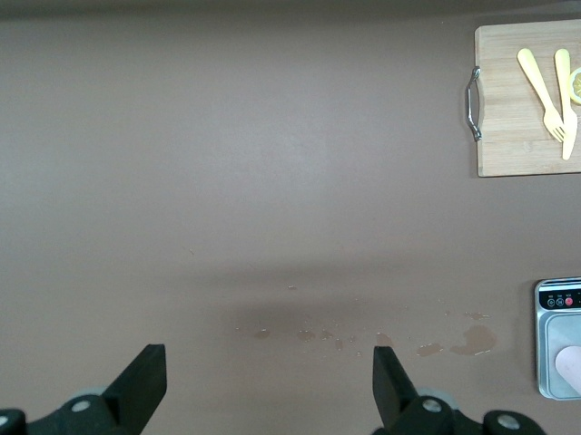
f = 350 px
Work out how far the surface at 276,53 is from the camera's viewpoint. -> roughly 0.565 meters
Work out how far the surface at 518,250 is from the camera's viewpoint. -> roughly 0.588 meters
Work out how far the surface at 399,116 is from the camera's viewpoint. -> roughly 0.572 meters
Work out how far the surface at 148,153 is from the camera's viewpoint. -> roughly 0.576 meters
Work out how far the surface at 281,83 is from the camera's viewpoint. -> roughly 0.569 meters
